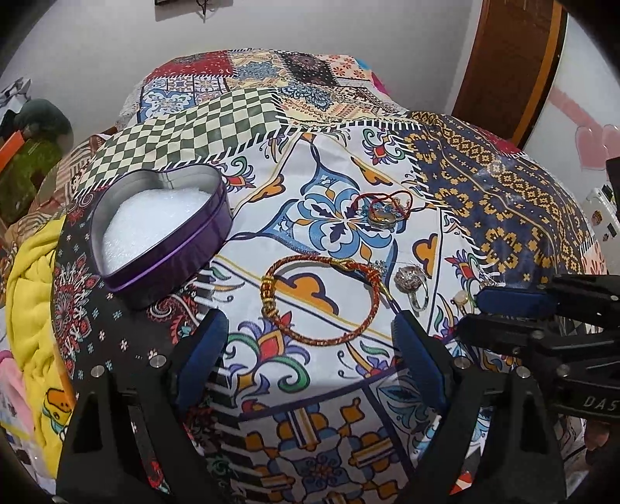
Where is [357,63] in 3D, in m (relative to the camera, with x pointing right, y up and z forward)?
(0.157, 0.626, 0.607)

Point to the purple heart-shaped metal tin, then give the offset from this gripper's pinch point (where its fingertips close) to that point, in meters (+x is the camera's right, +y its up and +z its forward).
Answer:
[162, 229], offset (-0.086, 0.047, -0.011)

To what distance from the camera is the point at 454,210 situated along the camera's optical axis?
0.631 ft

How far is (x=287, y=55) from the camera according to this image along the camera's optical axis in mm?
524

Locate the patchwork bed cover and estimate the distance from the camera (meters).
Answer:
[484,202], 0.181 meters

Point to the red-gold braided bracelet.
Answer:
[321,299]

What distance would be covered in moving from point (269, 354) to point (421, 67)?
212.0 cm

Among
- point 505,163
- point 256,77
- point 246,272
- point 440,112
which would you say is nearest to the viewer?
point 246,272

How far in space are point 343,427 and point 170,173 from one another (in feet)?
0.591

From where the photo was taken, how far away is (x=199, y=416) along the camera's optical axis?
0.076 metres

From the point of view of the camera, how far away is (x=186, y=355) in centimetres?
7.3

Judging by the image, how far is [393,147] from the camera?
0.698 ft

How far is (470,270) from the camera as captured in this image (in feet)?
0.480

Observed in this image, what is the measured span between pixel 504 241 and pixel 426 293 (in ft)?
0.341

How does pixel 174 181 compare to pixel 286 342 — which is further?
pixel 174 181

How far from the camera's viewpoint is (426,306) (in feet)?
0.408

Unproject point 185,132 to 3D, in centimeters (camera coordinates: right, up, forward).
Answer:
(-12.9, 12.0, 19.8)

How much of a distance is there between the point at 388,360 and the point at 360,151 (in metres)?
0.175

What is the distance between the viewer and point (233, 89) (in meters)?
0.435

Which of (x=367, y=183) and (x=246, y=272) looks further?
(x=367, y=183)
